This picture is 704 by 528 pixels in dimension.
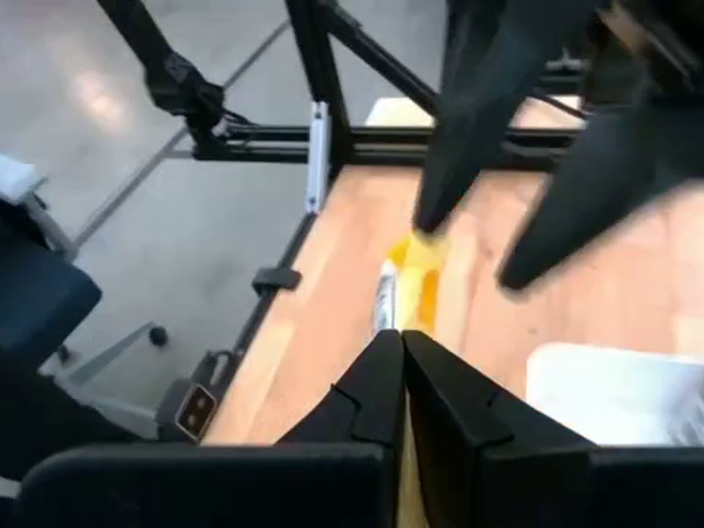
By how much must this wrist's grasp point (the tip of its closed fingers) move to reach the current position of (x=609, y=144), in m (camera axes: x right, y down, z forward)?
(0.068, -0.056, 0.035)

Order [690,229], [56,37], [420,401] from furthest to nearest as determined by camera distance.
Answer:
[56,37] > [690,229] > [420,401]

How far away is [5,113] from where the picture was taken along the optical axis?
3.340 metres

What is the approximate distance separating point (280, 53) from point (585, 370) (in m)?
3.187

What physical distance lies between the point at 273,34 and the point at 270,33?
71 millimetres

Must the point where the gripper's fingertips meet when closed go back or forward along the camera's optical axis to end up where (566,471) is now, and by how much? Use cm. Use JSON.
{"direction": "back", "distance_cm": 7.1}

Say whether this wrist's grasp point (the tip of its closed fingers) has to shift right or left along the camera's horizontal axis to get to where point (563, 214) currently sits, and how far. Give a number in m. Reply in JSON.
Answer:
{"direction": "right", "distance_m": 0.054}

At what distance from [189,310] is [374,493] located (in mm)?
1836

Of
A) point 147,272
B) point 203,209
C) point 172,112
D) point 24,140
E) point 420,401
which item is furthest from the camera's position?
point 24,140

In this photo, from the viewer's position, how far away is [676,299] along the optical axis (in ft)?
1.530

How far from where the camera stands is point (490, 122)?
12.2 cm

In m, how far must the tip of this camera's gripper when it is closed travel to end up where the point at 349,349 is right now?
0.405

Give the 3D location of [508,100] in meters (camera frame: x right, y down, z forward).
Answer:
(0.039, -0.041, 0.119)

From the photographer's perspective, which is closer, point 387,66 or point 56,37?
point 387,66

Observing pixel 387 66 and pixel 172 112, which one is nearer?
pixel 387 66

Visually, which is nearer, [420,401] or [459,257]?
[420,401]

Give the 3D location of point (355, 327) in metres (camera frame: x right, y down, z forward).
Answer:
(0.004, 0.071, 0.527)

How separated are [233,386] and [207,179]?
1.973 metres

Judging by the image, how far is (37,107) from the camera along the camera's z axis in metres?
3.308

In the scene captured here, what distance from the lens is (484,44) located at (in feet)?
0.435

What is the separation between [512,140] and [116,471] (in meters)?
0.693

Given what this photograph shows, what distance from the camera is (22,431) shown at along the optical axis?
2.724 feet

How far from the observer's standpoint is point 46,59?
12.768ft

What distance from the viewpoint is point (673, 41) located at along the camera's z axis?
0.128 metres

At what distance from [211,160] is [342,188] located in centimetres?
27.1

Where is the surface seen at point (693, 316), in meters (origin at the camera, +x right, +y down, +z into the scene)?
(0.329, 0.050, 0.451)

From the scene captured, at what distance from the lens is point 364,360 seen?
0.282ft
